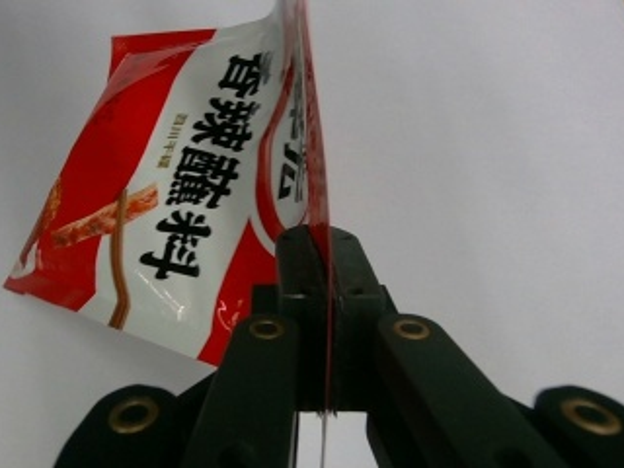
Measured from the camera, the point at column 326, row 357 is 3.2 in away.
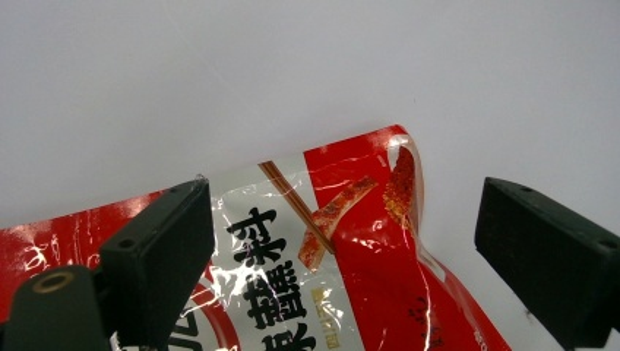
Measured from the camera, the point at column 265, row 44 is 7.8 in away.
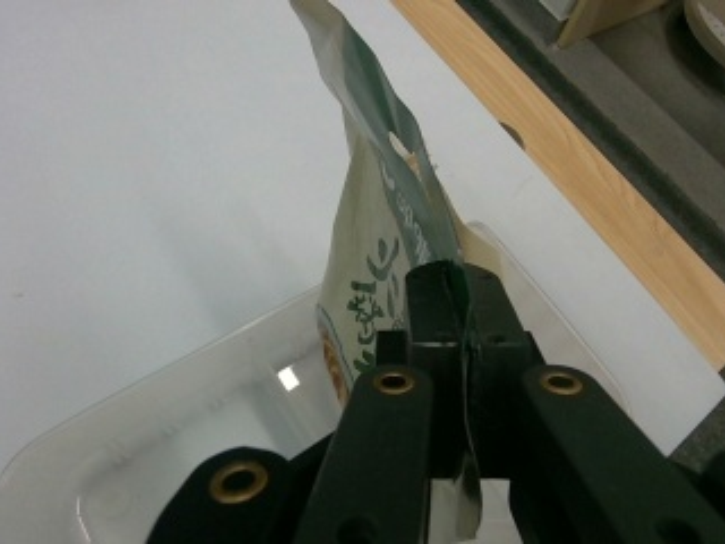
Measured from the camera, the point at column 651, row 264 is 15.0 in away.
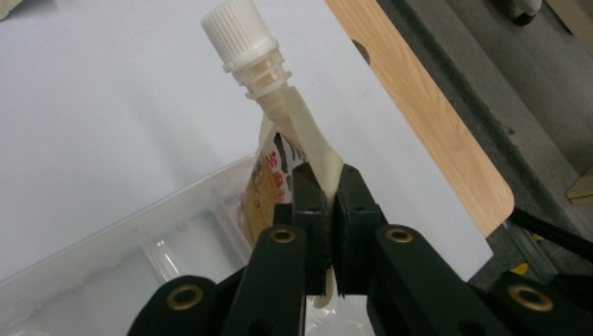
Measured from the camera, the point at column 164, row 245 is 8.8 in away.
